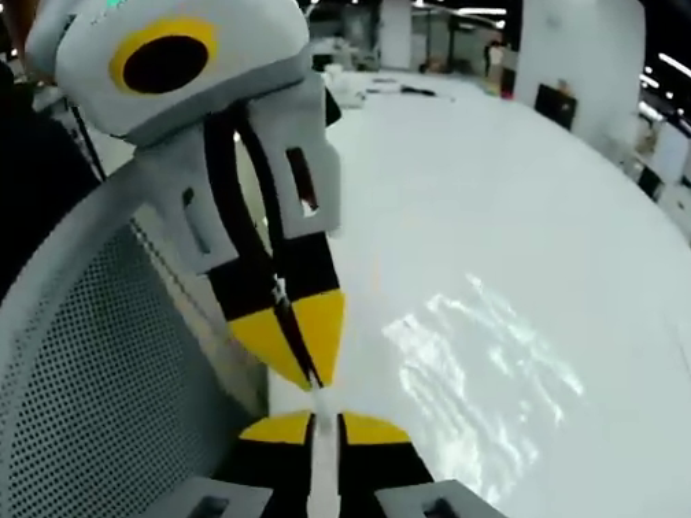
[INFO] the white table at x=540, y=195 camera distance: 43 centimeters
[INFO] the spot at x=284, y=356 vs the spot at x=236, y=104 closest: The spot at x=236, y=104
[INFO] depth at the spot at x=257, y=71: 7 centimeters
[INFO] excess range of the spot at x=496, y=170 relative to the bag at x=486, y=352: 26 centimeters
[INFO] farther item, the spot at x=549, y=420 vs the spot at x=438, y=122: The spot at x=438, y=122
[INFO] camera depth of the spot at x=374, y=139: 55 centimeters
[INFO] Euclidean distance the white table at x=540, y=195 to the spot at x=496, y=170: 10 centimeters
